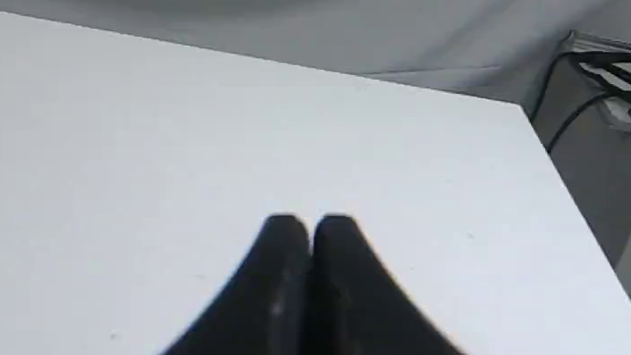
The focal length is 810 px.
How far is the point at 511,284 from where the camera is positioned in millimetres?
505

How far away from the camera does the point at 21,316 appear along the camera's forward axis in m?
0.396

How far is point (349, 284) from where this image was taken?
9.5 centimetres

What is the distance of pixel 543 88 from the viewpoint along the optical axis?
1417 mm

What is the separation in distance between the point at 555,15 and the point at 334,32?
37.5cm

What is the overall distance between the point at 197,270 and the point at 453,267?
0.158 metres

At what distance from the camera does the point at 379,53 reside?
1.236m

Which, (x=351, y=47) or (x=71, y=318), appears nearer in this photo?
(x=71, y=318)

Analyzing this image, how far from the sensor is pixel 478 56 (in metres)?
1.313

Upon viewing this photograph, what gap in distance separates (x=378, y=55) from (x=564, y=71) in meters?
0.355

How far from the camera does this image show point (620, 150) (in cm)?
119.8

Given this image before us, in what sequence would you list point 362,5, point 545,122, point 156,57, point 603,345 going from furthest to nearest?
point 545,122, point 362,5, point 156,57, point 603,345

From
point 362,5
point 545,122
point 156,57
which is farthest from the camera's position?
point 545,122

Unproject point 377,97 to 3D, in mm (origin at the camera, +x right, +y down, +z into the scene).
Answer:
(52, -67, 680)

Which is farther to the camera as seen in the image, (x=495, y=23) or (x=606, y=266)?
(x=495, y=23)

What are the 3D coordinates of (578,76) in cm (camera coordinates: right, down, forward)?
(43.2, -16.6, 133.3)

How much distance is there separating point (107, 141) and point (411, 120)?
0.818ft

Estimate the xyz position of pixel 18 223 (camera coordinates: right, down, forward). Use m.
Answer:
(-0.161, 0.025, 0.449)

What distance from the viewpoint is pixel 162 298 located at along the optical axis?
42.8 cm

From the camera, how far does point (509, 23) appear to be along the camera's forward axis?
1283mm

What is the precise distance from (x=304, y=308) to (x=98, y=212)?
0.394 m

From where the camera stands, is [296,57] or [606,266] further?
[296,57]

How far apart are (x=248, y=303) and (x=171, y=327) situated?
33.3 centimetres
